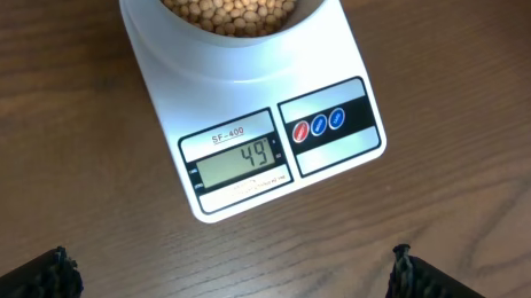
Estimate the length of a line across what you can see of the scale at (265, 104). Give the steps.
True span ~ 15.1 cm
Edges: (149, 91), (347, 21)
Span in pixels = sqrt((347 - 149)**2 + (91 - 21)**2) = 210 px
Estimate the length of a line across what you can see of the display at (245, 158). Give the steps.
True span ~ 5.1 cm
Edges: (201, 175), (271, 149)
Span in pixels = sqrt((271 - 201)**2 + (175 - 149)**2) = 75 px
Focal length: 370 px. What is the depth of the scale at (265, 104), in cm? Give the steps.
Depth = focal length * true span / span in pixels = 370 * 15.1 / 210 = 26.6 cm
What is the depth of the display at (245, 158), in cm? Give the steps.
Depth = focal length * true span / span in pixels = 370 * 5.1 / 75 = 25.2 cm
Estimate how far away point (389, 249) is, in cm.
28.6
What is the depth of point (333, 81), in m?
0.27
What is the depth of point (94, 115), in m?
0.26
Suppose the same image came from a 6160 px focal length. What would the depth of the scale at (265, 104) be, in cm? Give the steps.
Depth = focal length * true span / span in pixels = 6160 * 15.1 / 210 = 442.9 cm
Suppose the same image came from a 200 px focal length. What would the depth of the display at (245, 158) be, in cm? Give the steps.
Depth = focal length * true span / span in pixels = 200 * 5.1 / 75 = 13.6 cm
